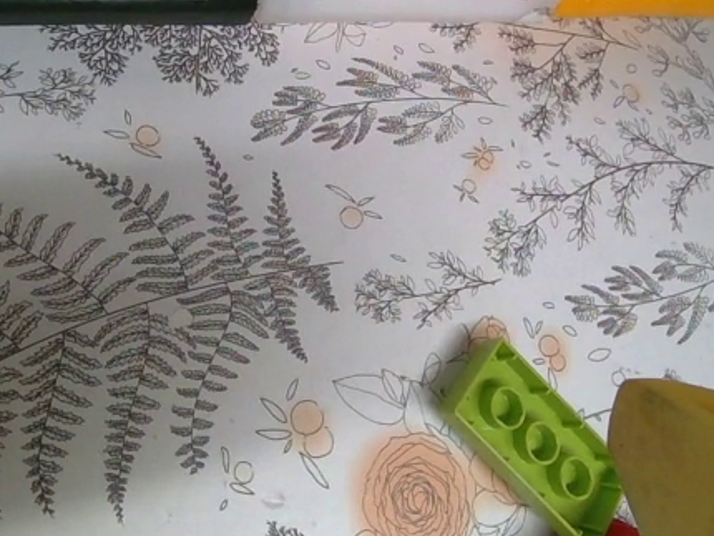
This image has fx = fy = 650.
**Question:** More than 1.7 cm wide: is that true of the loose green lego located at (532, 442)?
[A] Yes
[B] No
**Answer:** [A]

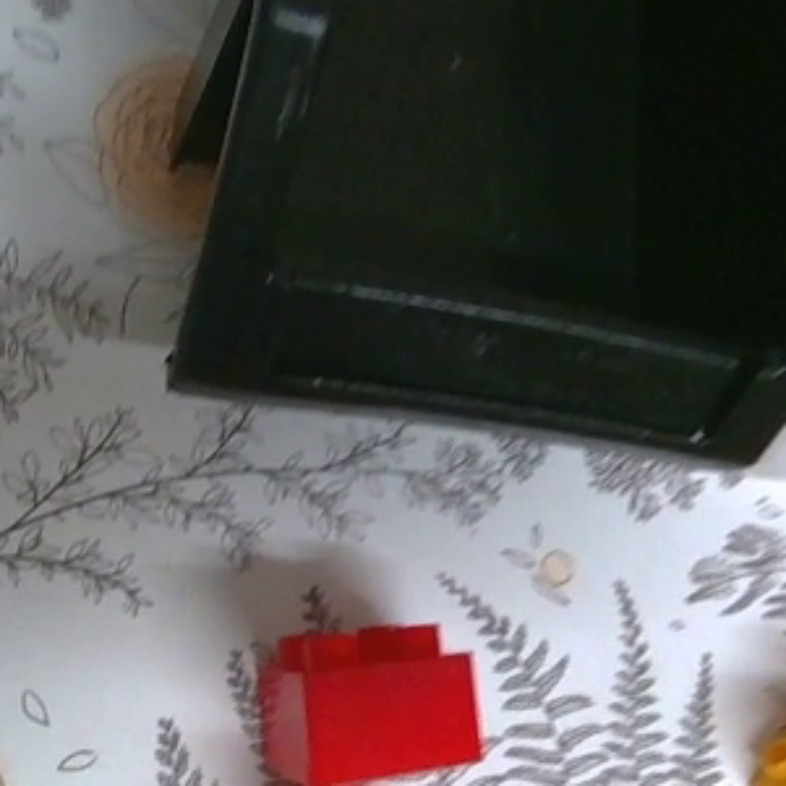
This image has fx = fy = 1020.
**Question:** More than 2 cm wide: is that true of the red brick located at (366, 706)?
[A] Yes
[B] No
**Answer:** [A]

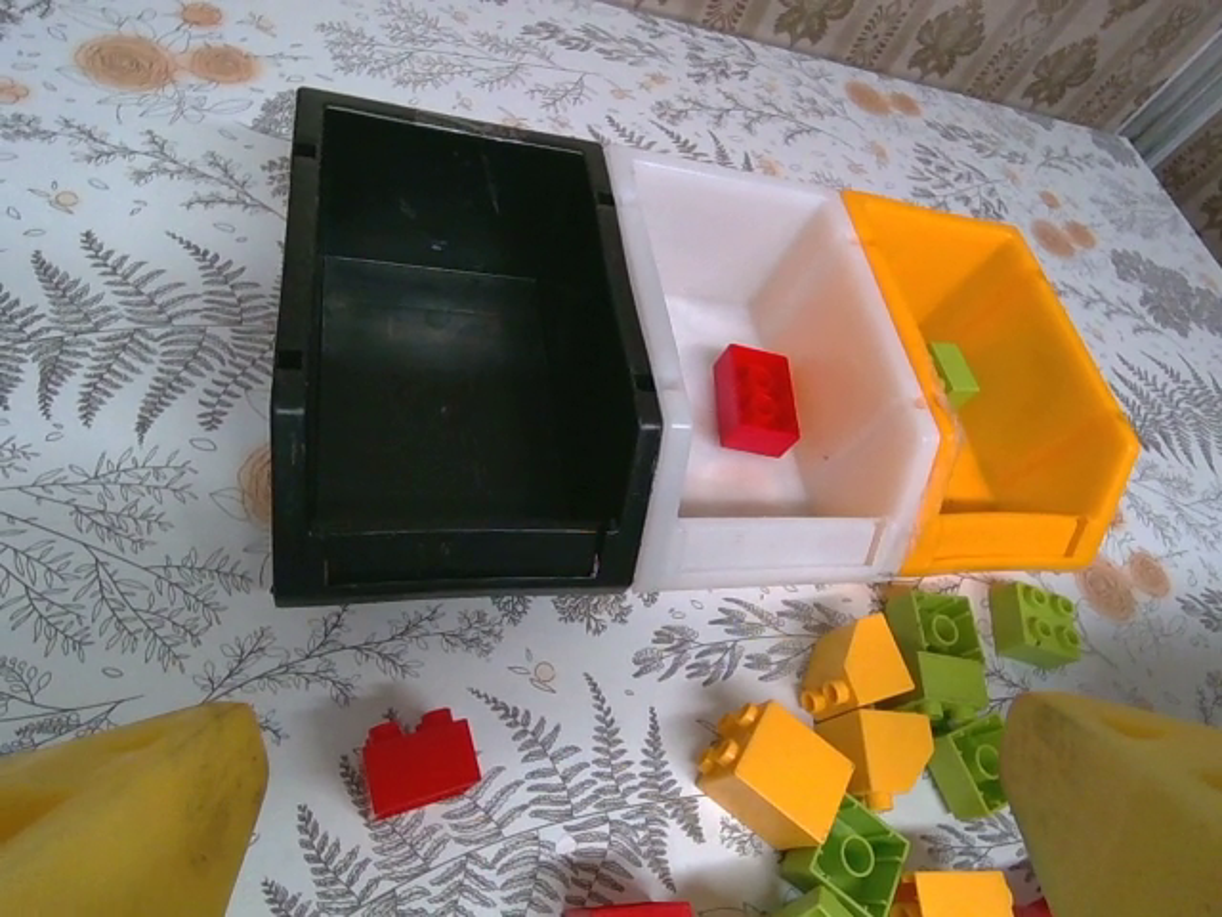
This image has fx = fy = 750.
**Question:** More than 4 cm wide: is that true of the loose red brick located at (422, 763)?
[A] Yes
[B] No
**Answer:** [B]

